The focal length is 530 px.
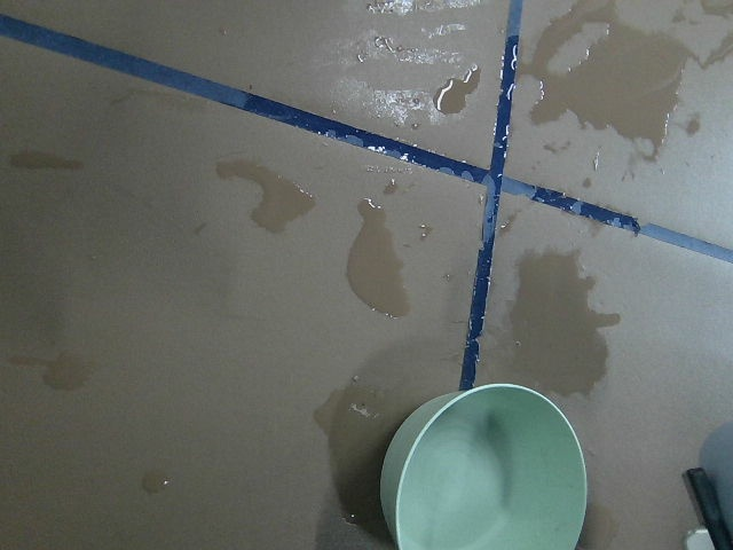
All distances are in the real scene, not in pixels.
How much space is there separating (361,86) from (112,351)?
7.62 inches

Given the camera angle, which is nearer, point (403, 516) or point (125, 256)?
point (125, 256)

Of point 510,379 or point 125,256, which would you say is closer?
point 125,256

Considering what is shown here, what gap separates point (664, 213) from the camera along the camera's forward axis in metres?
0.39

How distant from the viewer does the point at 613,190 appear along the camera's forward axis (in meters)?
0.38

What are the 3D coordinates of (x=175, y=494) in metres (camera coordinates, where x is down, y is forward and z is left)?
(0.105, 0.258, 0.093)

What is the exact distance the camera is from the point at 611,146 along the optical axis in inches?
14.85

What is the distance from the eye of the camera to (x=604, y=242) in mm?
370

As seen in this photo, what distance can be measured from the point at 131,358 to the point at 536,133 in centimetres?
27.9

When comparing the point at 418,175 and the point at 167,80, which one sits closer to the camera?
the point at 167,80

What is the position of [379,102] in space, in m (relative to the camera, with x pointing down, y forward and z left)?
(-0.102, 0.310, -0.007)

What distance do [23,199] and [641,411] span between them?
39.6 centimetres

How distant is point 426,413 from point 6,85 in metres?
0.25

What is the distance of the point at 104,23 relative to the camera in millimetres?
256

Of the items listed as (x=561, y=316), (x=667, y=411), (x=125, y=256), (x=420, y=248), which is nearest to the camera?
(x=125, y=256)

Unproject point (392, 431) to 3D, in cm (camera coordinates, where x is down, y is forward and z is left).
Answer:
(8.7, 30.3, -1.4)

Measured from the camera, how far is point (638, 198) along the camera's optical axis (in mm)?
385

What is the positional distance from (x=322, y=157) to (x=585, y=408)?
0.24 m

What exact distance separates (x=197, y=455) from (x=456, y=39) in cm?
28.4

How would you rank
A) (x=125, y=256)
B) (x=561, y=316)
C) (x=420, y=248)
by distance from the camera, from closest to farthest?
(x=125, y=256)
(x=420, y=248)
(x=561, y=316)

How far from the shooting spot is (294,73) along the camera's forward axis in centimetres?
29.2

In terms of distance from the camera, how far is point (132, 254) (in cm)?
25.6

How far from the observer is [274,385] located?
0.28m
